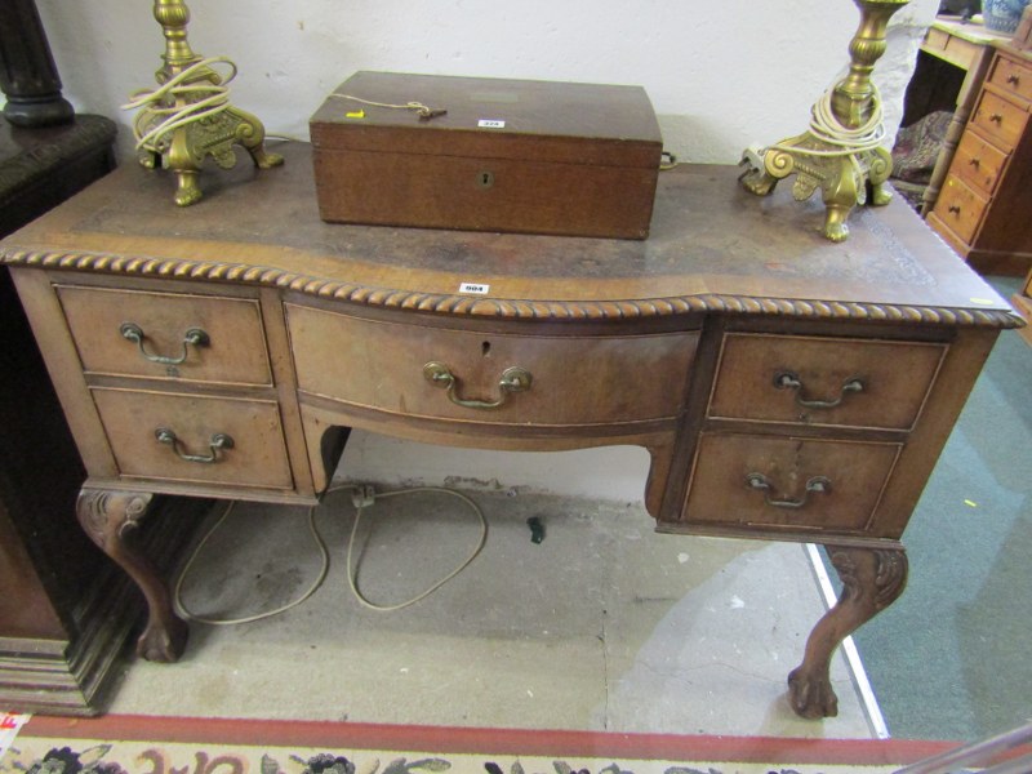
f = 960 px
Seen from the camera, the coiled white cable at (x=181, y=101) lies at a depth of 122.5 centimeters.
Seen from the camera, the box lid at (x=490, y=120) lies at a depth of 113.9 centimeters.
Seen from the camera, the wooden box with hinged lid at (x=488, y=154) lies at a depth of 113.0 centimeters.
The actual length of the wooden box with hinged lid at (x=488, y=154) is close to 41.4 centimeters.
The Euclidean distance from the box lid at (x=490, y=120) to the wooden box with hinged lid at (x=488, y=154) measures 4.3 centimeters.
